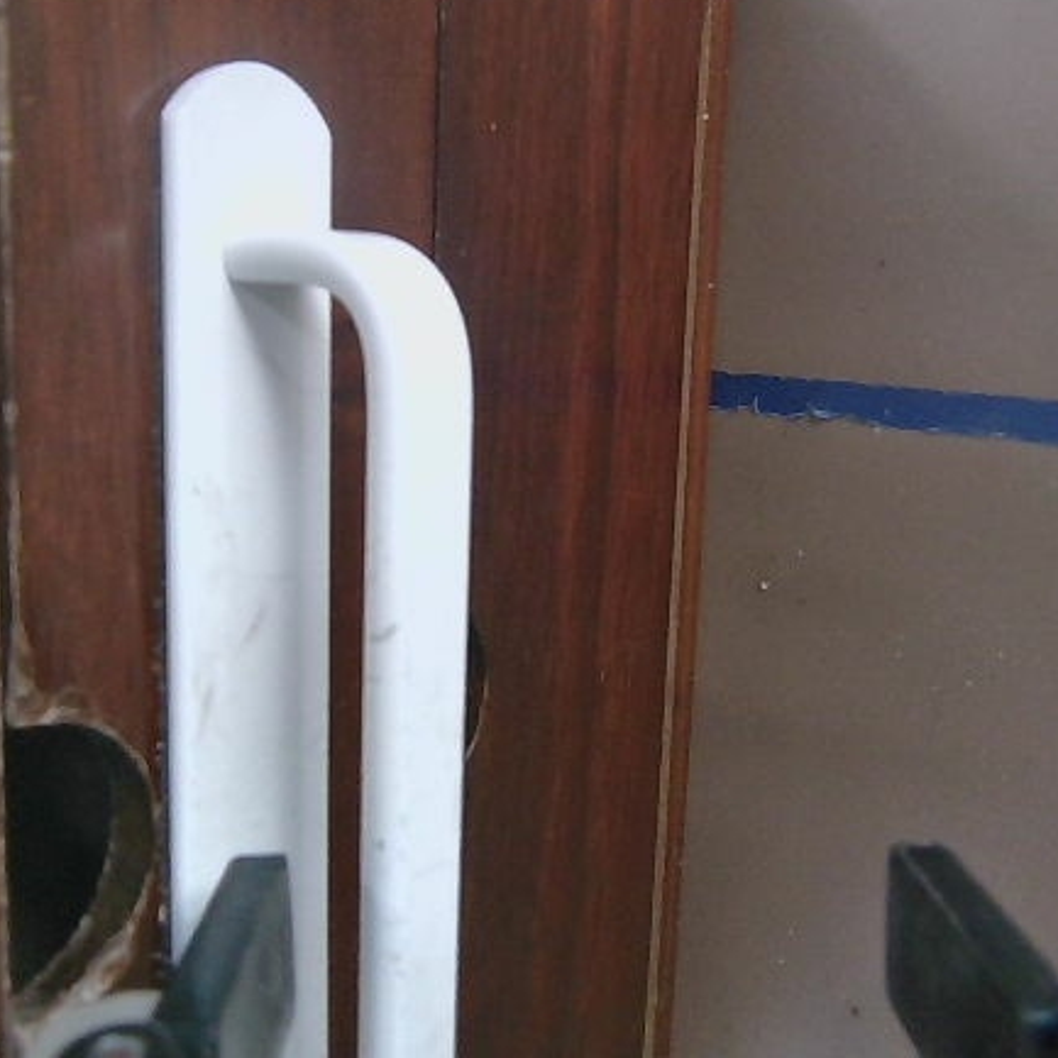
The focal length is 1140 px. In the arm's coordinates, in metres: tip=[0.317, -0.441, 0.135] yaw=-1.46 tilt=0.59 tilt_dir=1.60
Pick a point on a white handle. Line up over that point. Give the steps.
White handle: at (252, 250)
Going straight down, the gripper lands at: (870, 682)
Gap right in the image ≈ -0.027 m
Gap up in the image ≈ 0.089 m
Image right, in the arm's axes = (cos(yaw), sin(yaw)) = (cos(-1.46), sin(-1.46)) = (0.111, -0.994)
Image up, in the arm's axes = (-sin(yaw), cos(yaw)) = (0.994, 0.111)
Move = gap right · image right + gap up · image up = -0.027 · (0.111, -0.994) + 0.089 · (0.994, 0.111) = (0.085, 0.037) m
Goal = tip + move = (0.317, -0.441) + (0.085, 0.037) = (0.402, -0.404) m
Length of the move = √(0.085² + 0.037²) = 0.093 m
Lined up before moving (within 0.02 m)? 0.093 ≥ 0.02, so no
